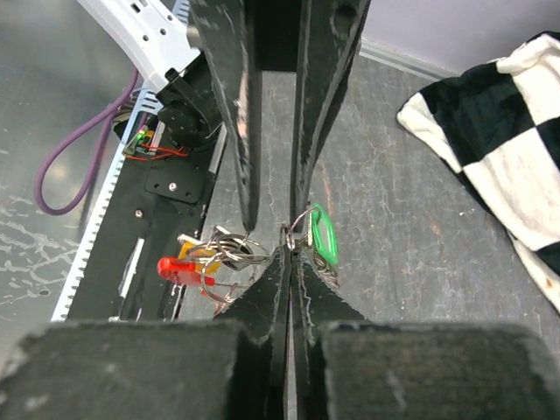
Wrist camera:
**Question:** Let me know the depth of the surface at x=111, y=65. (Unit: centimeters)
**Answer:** Roughly 52.4 centimeters

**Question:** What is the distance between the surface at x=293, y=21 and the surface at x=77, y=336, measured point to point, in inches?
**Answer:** Roughly 5.7 inches

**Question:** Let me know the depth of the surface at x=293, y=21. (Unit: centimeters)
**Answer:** Roughly 14.9 centimeters

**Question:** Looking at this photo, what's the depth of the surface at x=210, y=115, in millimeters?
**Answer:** Roughly 397 millimeters

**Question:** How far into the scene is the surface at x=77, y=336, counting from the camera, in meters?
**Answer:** Roughly 0.034 meters

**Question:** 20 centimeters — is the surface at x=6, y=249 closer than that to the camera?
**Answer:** No

